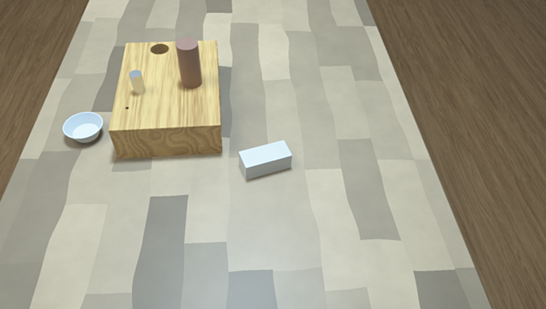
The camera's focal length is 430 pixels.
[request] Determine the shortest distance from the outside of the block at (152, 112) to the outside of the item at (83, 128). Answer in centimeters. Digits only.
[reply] 2.3
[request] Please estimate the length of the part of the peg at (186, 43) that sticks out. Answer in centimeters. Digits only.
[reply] 6.4
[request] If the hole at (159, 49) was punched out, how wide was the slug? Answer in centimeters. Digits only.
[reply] 2.8
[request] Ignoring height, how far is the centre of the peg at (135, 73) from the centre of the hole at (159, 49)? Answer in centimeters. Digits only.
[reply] 10.1
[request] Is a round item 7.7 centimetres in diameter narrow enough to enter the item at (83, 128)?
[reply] No
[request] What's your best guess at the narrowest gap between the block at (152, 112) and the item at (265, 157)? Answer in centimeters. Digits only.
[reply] 3.1
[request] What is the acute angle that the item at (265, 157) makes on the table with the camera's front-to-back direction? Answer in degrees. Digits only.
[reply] 66
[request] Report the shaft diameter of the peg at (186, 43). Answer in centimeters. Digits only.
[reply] 2.9
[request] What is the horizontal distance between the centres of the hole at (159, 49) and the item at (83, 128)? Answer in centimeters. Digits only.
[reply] 16.0
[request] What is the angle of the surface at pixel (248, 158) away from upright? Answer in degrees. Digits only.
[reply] 90
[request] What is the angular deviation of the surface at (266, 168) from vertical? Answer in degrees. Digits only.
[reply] 0
